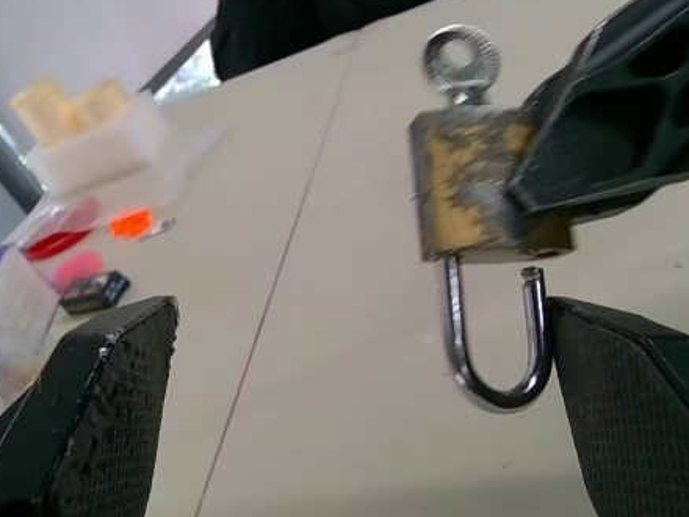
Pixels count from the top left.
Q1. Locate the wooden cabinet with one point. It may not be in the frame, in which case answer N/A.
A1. N/A

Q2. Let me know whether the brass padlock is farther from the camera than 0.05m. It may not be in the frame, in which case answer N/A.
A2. Yes.

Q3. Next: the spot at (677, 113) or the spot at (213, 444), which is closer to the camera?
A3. The spot at (677, 113), by the look of it.

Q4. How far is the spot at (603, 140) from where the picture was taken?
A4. The depth is 0.098m.

